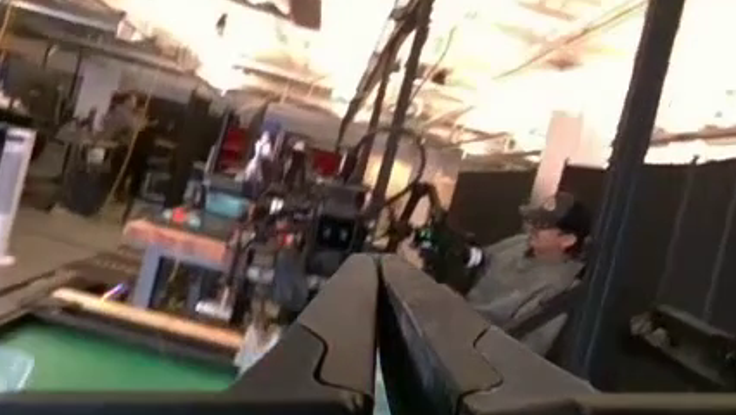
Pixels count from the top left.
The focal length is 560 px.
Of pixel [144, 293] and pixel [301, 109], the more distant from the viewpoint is pixel [301, 109].
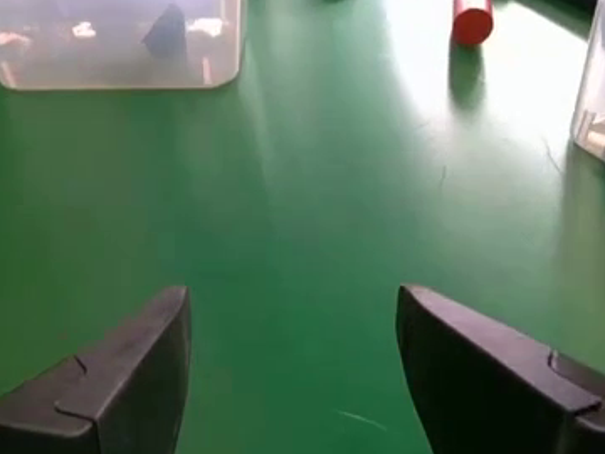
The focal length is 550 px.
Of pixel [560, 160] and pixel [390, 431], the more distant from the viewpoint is pixel [560, 160].
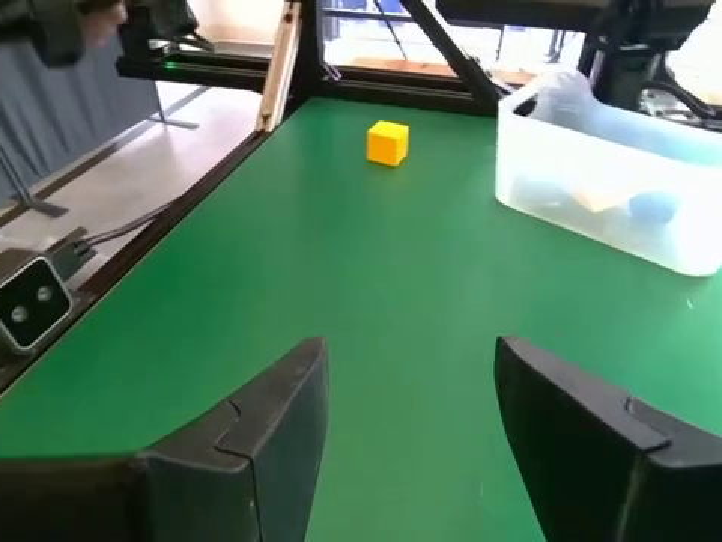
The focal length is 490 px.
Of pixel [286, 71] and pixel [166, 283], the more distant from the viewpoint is pixel [286, 71].
